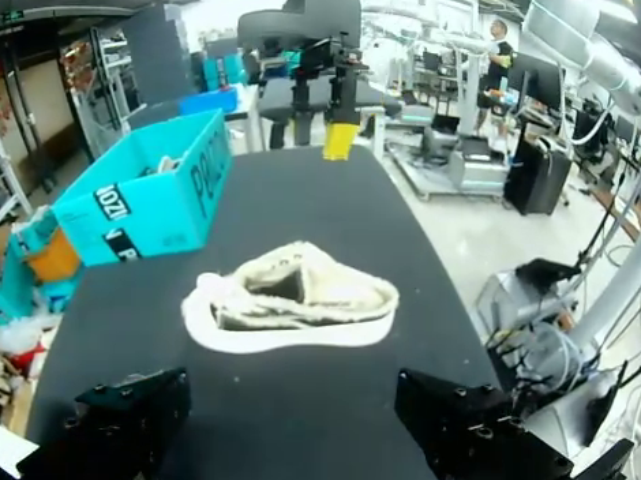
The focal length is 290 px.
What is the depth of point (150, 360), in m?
0.348
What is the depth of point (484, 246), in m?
1.446
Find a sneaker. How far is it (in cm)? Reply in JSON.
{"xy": [336, 314], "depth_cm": 29.1}
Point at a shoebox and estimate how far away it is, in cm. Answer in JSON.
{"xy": [130, 207], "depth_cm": 41.5}
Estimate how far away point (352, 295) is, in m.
0.353
